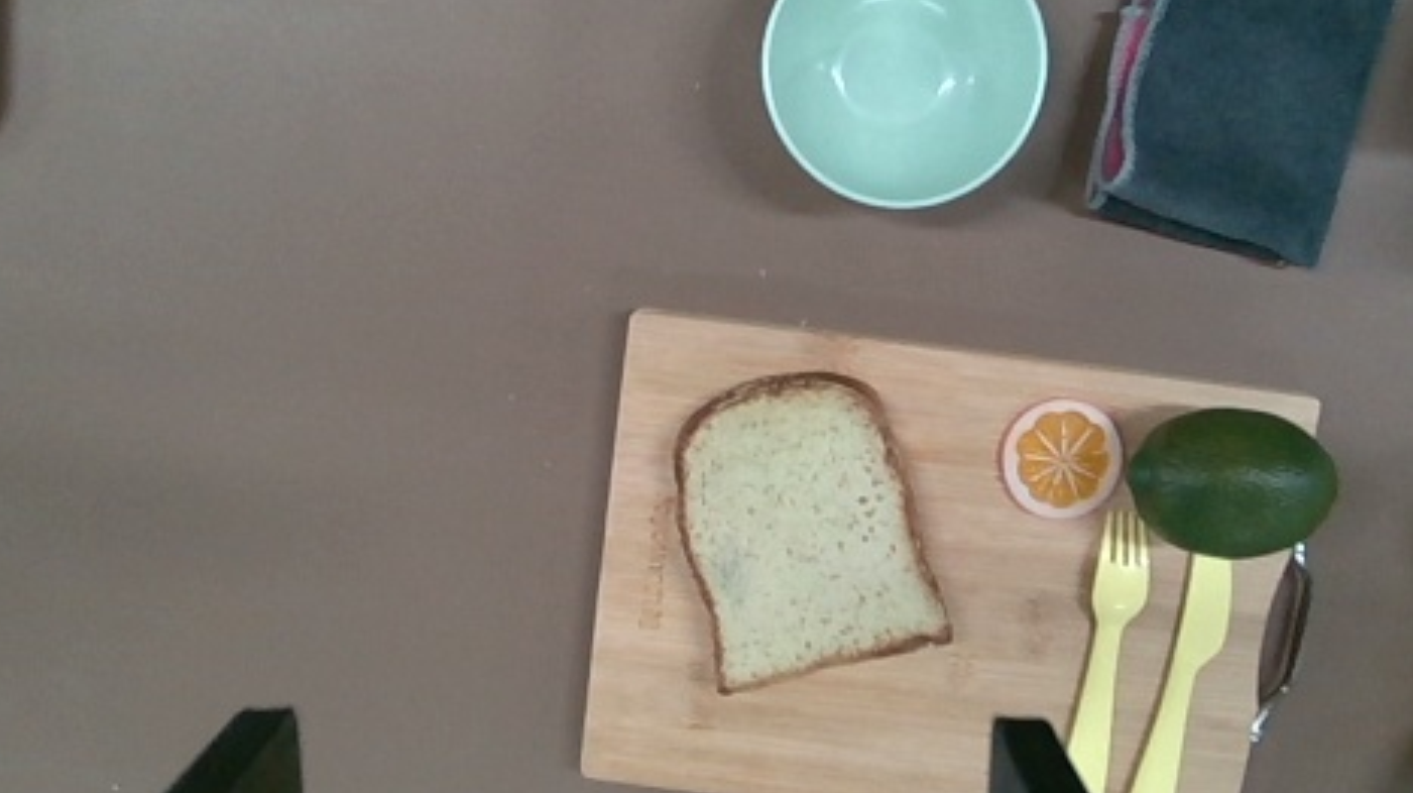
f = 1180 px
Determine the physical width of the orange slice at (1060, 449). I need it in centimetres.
Maybe 6 cm.
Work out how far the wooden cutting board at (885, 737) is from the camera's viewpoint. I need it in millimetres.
About 586 mm from the camera.
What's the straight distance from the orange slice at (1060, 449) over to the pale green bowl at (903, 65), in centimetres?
20 cm
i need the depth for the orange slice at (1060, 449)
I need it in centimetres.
56 cm, roughly.
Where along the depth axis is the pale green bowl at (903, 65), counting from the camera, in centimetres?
The pale green bowl at (903, 65) sits about 54 cm away.
